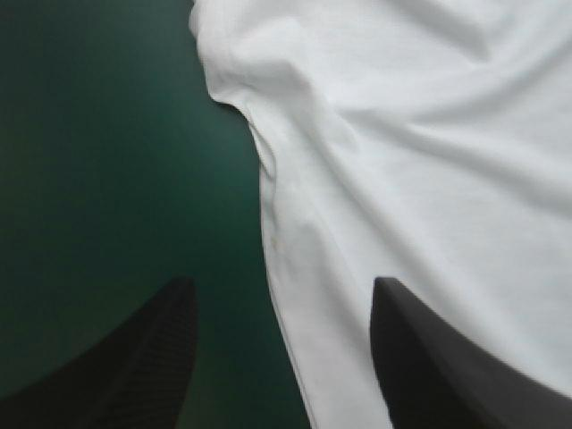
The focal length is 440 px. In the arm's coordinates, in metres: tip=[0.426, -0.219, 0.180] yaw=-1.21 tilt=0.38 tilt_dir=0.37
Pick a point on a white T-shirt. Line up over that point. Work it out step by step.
White T-shirt: at (409, 121)
Where the gripper would land: (286, 260)
Gap right in the picture ≈ 0.062 m
Gap up in the picture ≈ 0.065 m
Picture right, in the arm's axes = (cos(yaw), sin(yaw)) = (cos(-1.21), sin(-1.21)) = (0.353, -0.936)
Picture up, in the arm's axes = (-sin(yaw), cos(yaw)) = (0.936, 0.353)
Move = gap right * picture right + gap up * picture up = 0.062 * (0.353, -0.936) + 0.065 * (0.936, 0.353) = (0.083, -0.035) m
Target = tip + move = (0.426, -0.219) + (0.083, -0.035) = (0.509, -0.254) m
Distance to move = sqrt(0.083^2 + (-0.035)^2) = 0.090 m
Lined up to begin with (within 0.02 m)? 0.090 >= 0.02, so no
